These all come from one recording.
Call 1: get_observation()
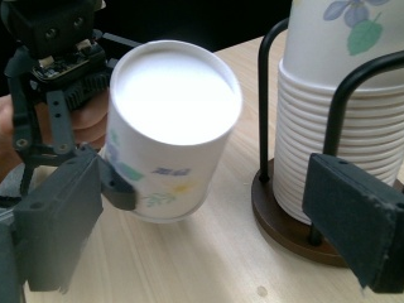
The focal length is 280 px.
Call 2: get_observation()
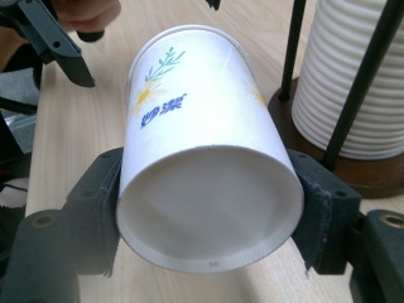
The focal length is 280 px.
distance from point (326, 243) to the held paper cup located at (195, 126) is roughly 0.044 m
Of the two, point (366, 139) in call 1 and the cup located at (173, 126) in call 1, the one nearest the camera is the cup located at (173, 126) in call 1.
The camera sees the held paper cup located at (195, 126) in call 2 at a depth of 0.060 m.
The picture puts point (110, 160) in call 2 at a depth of 0.077 m.
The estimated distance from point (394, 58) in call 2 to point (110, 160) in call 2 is 0.120 m.
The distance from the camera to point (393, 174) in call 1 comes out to 0.163 m.
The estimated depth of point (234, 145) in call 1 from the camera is 0.290 m.
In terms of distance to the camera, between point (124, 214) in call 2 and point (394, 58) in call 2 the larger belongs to point (394, 58) in call 2.
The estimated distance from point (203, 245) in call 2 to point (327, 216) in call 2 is 0.031 m.
